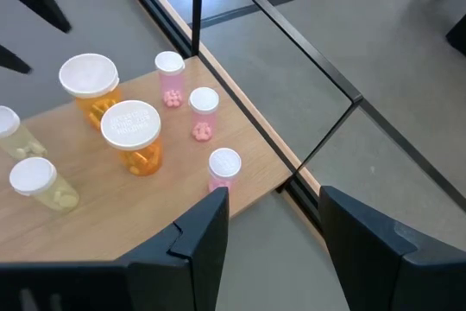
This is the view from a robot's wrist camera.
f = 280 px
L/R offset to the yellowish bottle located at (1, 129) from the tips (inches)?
I'd say 7.7 in to the left.
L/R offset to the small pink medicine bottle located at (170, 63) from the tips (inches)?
I'd say 3.4 in to the left.
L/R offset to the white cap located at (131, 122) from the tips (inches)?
I'd say 4.2 in to the left.
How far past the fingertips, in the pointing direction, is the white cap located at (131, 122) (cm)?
12.4 cm.
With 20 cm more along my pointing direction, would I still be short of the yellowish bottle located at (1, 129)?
no
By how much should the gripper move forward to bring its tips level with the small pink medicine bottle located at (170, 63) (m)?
Estimated 0.183 m.
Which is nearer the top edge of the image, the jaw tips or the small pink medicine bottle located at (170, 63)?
The small pink medicine bottle located at (170, 63) is closer to the top edge than the jaw tips.
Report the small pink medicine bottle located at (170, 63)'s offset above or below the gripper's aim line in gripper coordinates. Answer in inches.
You'd move 1.7 in up.
